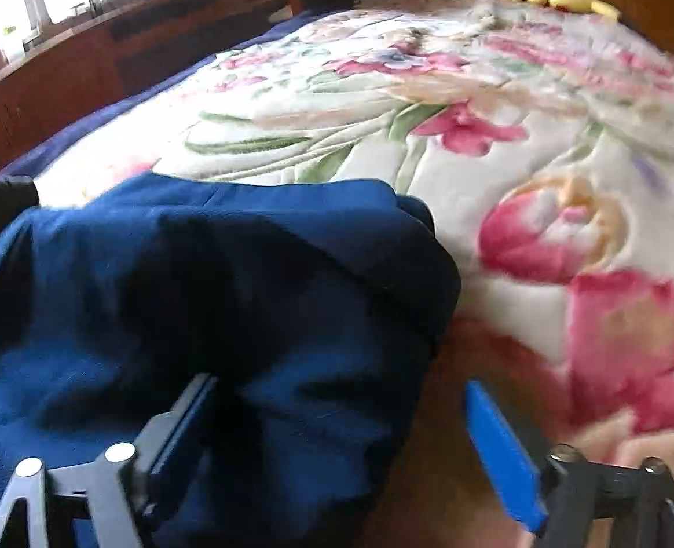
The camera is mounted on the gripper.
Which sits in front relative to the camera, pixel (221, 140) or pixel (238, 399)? Pixel (238, 399) is closest.
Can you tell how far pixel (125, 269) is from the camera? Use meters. Depth: 0.101 meters.
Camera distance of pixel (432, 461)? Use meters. It's about 0.109 meters away.
